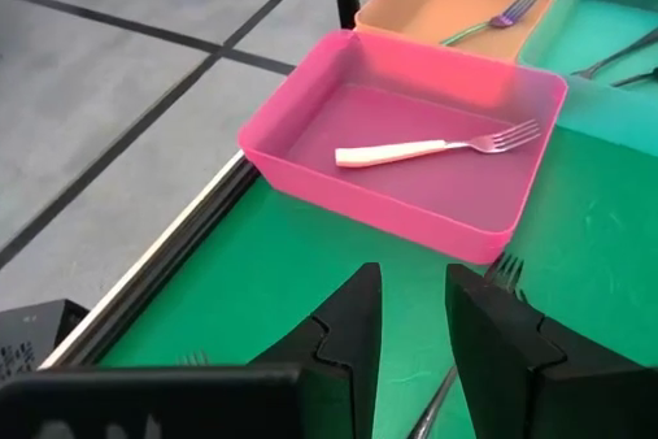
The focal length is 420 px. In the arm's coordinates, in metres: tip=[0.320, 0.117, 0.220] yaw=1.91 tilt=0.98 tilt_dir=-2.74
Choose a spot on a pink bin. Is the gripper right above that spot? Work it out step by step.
Pink bin: pixel (377, 90)
Spot straight below the gripper: (421, 427)
Error right in the picture ~ -0.027 m
Error up in the picture ~ 0.352 m
Picture right, in the arm's axes = (cos(yaw), sin(yaw)) = (cos(1.91), sin(1.91)) = (-0.333, 0.943)
Picture up, in the arm's axes = (-sin(yaw), cos(yaw)) = (-0.943, -0.333)
Move = error right * picture right + error up * picture up = -0.027 * (-0.333, 0.943) + 0.352 * (-0.943, -0.333) = (-0.323, -0.143) m
New position = tip + move = (0.320, 0.117) + (-0.323, -0.143) = (-0.003, -0.026) m
Distance to move = sqrt((-0.323)**2 + (-0.143)**2) = 0.353 m
Lined up (within 0.02 m)? 0.353 >= 0.02, so no
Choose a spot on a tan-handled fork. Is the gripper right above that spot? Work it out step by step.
Tan-handled fork: pixel (497, 142)
Spot straight below the gripper: (421, 427)
Error right in the picture ~ 0.094 m
Error up in the picture ~ 0.255 m
Picture right, in the arm's axes = (cos(yaw), sin(yaw)) = (cos(1.91), sin(1.91)) = (-0.333, 0.943)
Picture up, in the arm's axes = (-sin(yaw), cos(yaw)) = (-0.943, -0.333)
Move = error right * picture right + error up * picture up = 0.094 * (-0.333, 0.943) + 0.255 * (-0.943, -0.333) = (-0.272, 0.004) m
New position = tip + move = (0.320, 0.117) + (-0.272, 0.004) = (0.048, 0.121) m
Distance to move = sqrt((-0.272)**2 + 0.004**2) = 0.272 m
Lined up (within 0.02 m)? 0.272 >= 0.02, so no
